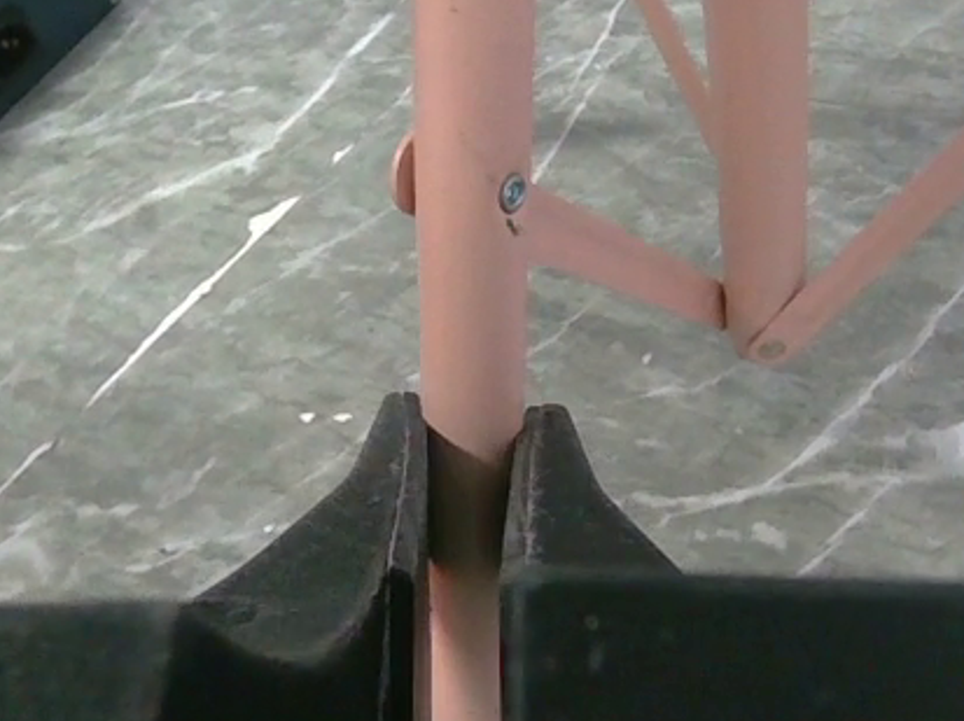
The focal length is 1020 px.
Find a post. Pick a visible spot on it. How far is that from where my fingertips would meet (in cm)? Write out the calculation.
Where the fingertips would meet: pixel (492, 426), depth ~ 14.9 cm
Post: pixel (771, 169), depth ~ 17.6 cm
Ahead = object depth - fingertip depth = 17.6 - 14.9 = 2.7 cm
Right of the fingertips ~ 4.7 cm
Down from the fingertips ~ -4.1 cm
Total distance = sqrt(ahead**2 + right**2 + down**2) = sqrt(2.7**2 + 4.7**2 + (-4.1)**2) = 6.8 cm
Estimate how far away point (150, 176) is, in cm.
38.2
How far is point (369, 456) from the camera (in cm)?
11.9
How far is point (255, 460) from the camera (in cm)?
28.3
